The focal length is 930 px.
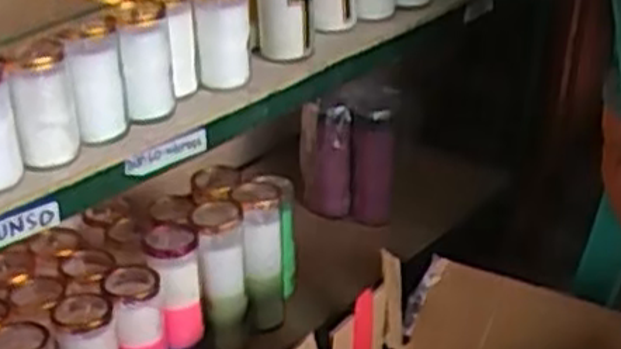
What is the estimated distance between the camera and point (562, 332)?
1.234m

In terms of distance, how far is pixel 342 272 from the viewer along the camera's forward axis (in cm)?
147.7

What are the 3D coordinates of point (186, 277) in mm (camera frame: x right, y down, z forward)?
(-164, 136, 1219)

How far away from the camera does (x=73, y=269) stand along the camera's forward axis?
122.4cm

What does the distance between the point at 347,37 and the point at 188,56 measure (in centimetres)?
31.9

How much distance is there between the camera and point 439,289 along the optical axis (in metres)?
1.322

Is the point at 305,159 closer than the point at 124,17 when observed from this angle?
No

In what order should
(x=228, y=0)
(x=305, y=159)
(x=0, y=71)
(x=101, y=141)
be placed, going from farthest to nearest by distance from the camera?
(x=305, y=159), (x=228, y=0), (x=101, y=141), (x=0, y=71)

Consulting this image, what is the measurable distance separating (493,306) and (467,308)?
0.124 ft

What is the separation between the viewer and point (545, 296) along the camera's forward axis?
128.3 cm

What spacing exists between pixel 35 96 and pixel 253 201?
49.5cm

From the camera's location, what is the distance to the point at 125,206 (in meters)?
1.416

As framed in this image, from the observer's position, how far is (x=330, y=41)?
1362mm

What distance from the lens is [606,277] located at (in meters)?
1.271

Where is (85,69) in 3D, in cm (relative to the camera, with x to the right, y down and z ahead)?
(-23.2, -10.8, 95.1)

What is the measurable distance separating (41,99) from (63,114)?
40mm

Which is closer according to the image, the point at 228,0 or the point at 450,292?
the point at 228,0

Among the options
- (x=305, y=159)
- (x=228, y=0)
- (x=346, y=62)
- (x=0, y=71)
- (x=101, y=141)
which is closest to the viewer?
(x=0, y=71)

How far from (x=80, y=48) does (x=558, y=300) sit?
0.726 metres

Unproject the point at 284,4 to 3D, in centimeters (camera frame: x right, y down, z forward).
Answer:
(-3.5, -22.6, 125.6)

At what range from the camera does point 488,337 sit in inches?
50.28

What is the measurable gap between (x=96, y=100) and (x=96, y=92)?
0.45 inches

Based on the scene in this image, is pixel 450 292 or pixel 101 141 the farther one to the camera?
pixel 450 292
